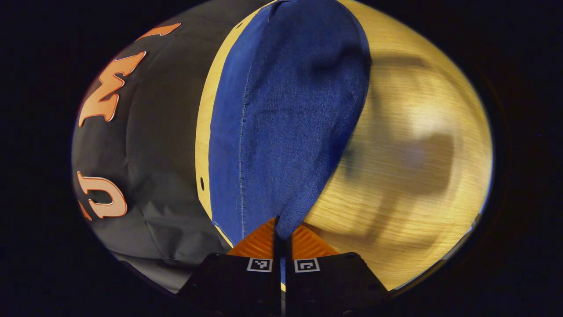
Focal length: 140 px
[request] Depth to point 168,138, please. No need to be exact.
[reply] 39 cm
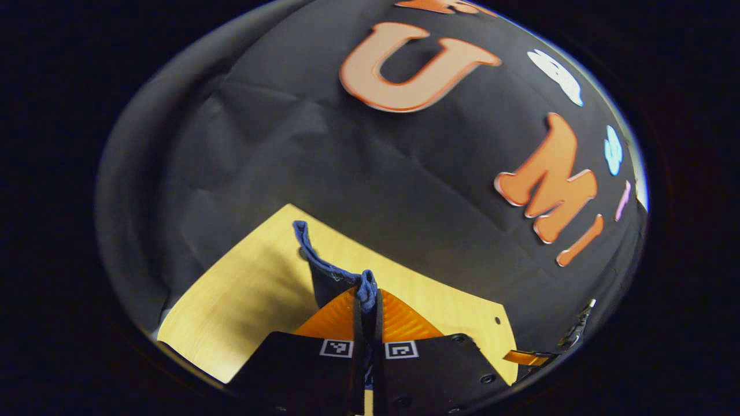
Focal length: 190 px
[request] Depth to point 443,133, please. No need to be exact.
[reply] 37 cm
